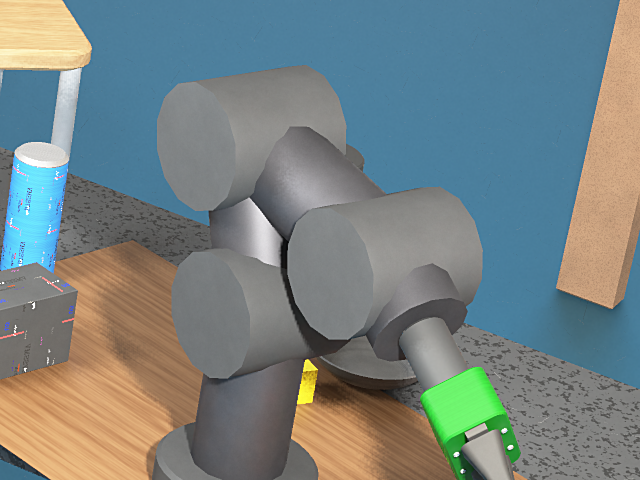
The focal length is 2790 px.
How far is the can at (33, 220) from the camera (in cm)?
272.1
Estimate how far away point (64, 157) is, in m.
2.69
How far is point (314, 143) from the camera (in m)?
2.29
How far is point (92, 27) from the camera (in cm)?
507.0
